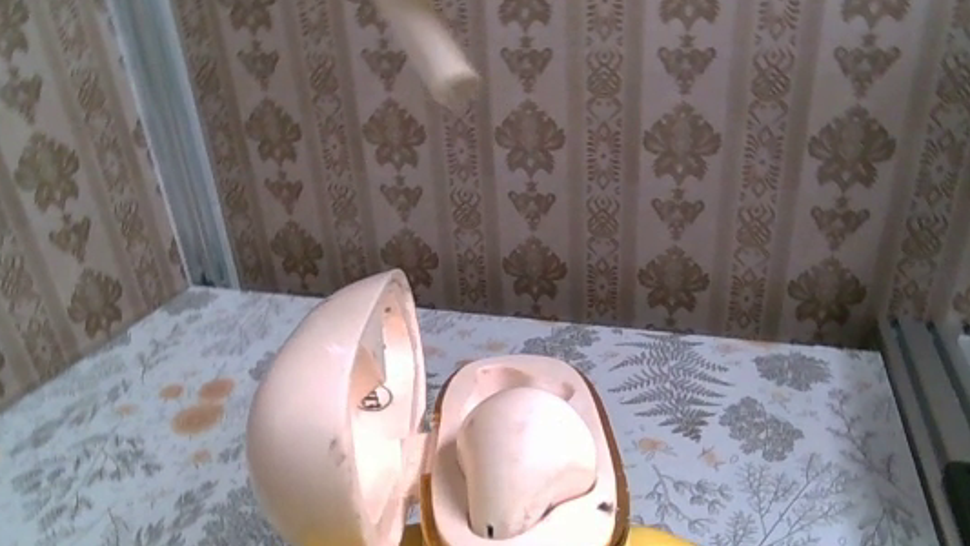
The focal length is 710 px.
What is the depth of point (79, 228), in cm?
68.8
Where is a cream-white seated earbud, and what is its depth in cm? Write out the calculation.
Location: (526, 446)
Endpoints: (515, 387), (539, 520)
Size in the image = √((539 − 515)² + (520 − 387)²) = 135 px
Physical size ≈ 1.4 cm
Distance = focal length × physical size ÷ size in the image = 710 × 1.4 ÷ 135 = 7.4 cm
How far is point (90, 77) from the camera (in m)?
0.684
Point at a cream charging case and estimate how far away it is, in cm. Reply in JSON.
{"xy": [344, 455], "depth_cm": 6.2}
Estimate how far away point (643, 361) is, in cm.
61.3
